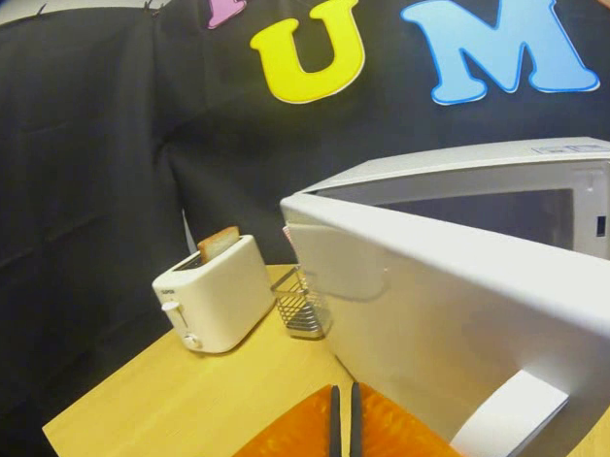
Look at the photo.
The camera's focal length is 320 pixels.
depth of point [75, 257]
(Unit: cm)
Its depth is about 69.6 cm.

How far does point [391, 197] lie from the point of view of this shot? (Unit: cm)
Point [391, 197] sits about 28.5 cm away.

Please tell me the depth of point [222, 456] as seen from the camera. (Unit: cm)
Close to 24.8 cm.

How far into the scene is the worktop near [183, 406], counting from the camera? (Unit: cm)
35.6 cm.

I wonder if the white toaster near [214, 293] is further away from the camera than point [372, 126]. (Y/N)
N

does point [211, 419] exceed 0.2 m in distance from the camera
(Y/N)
Y

